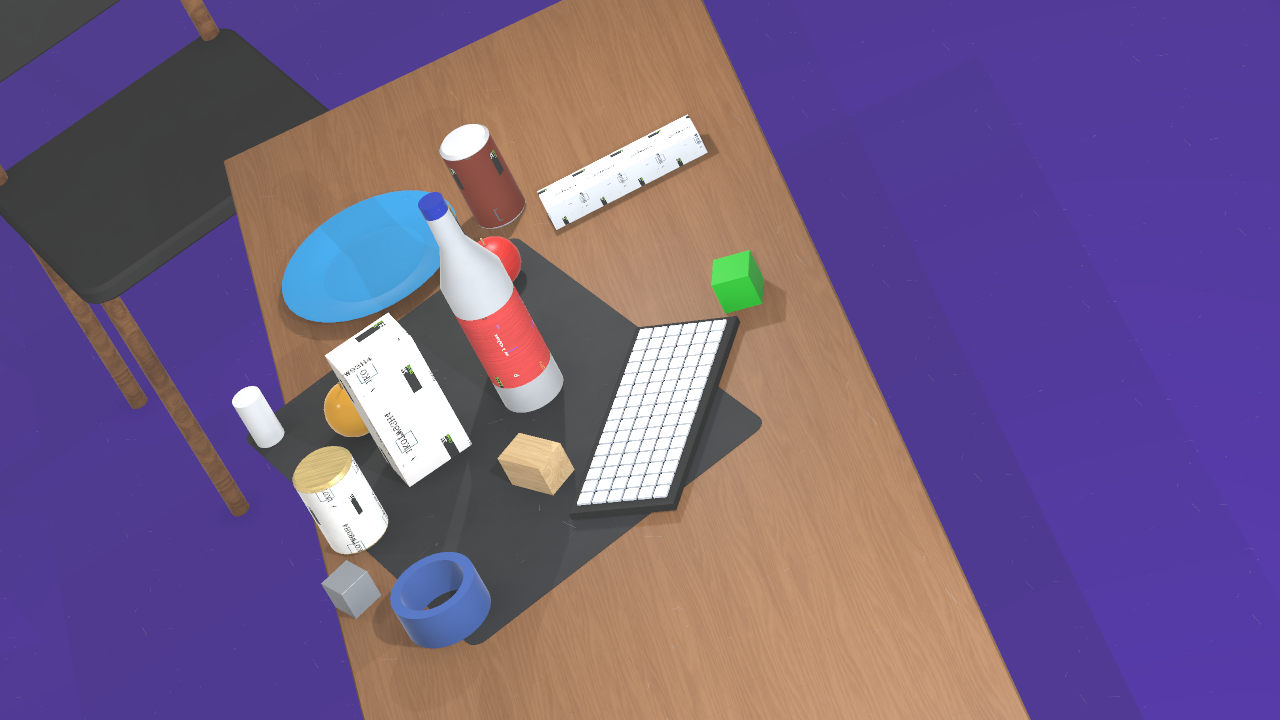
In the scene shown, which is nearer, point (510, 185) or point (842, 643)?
point (842, 643)

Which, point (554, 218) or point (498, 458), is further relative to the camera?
point (554, 218)

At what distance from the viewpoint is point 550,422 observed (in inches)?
187.12

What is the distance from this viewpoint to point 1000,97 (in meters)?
6.01

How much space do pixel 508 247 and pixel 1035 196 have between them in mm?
1125

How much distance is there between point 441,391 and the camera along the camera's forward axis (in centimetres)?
472.6

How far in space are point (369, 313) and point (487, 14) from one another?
1.77 m

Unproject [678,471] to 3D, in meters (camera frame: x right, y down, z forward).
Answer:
(0.043, 0.124, 4.577)

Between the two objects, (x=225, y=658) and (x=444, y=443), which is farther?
(x=225, y=658)

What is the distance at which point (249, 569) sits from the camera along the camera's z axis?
19.283 ft

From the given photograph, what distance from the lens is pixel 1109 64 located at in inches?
235.14

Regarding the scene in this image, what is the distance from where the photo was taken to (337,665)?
564.6 centimetres

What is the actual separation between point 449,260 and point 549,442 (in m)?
0.23

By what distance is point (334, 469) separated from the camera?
465.8 cm

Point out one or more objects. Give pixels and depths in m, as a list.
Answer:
- box (398, 399): 4.703 m
- block (737, 281): 4.744 m

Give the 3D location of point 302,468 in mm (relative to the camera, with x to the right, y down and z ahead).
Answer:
(-384, 124, 4682)

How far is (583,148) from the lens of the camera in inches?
202.09

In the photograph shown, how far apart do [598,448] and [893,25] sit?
176.1 centimetres
